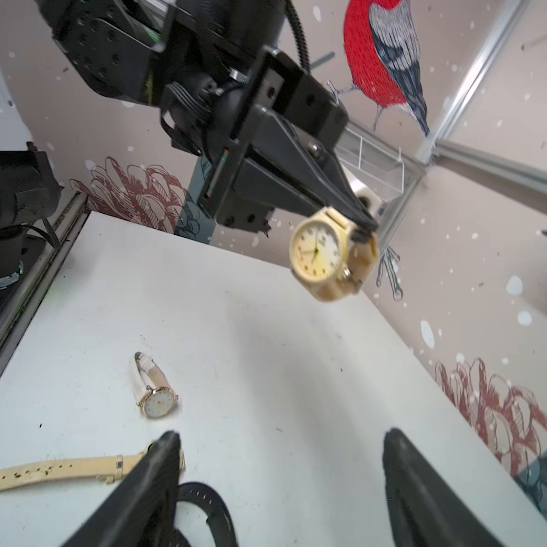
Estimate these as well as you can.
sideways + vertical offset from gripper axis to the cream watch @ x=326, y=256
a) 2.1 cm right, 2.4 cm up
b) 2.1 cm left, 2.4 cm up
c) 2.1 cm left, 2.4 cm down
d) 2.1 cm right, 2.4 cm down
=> a)
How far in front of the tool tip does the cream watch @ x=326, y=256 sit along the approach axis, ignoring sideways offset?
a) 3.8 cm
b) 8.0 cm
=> b)
